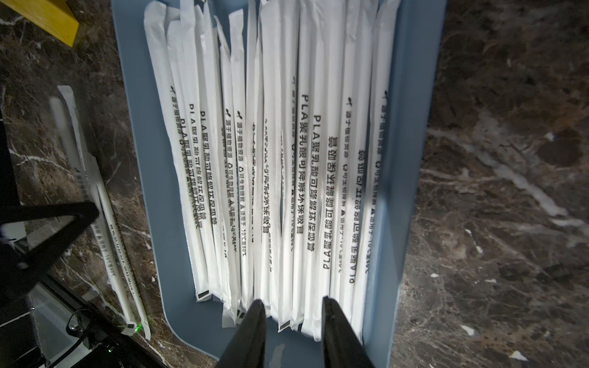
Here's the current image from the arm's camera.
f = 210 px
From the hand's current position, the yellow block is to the left.
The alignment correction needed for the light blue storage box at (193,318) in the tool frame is 95 millimetres left and 105 millimetres down.
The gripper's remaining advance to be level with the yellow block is 182 millimetres.
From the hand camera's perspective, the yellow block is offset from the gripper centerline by 139 millimetres up.
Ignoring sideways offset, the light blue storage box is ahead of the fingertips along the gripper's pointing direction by 62 millimetres.
